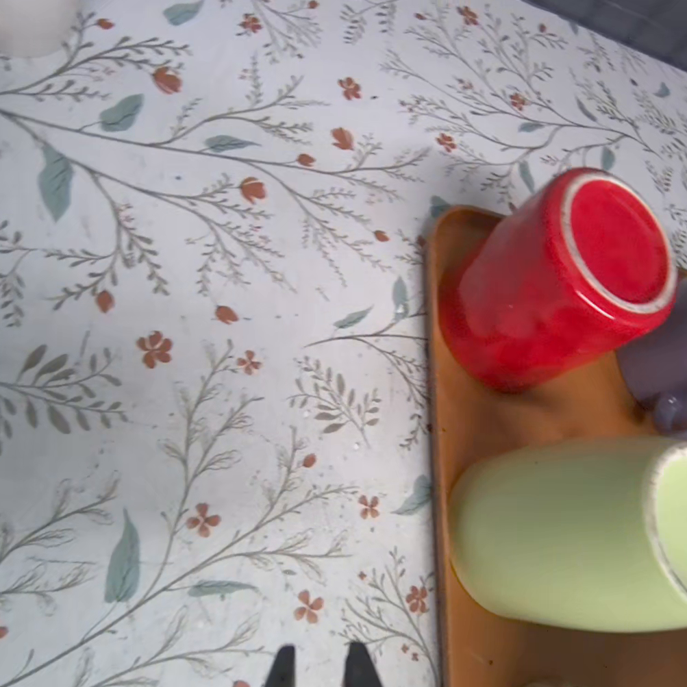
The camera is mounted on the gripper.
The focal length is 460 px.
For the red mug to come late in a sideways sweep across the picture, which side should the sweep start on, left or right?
Left.
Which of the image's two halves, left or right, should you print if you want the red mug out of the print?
Left.
